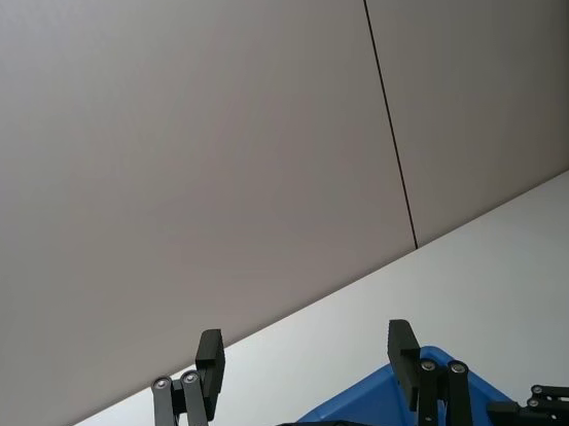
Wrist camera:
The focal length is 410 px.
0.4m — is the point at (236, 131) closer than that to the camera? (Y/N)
N.
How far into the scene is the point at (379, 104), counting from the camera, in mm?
609
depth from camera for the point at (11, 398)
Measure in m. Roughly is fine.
0.49
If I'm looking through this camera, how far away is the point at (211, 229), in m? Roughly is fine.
0.55
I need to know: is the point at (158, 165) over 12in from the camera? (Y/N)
Y.
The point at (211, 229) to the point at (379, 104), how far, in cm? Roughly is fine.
31
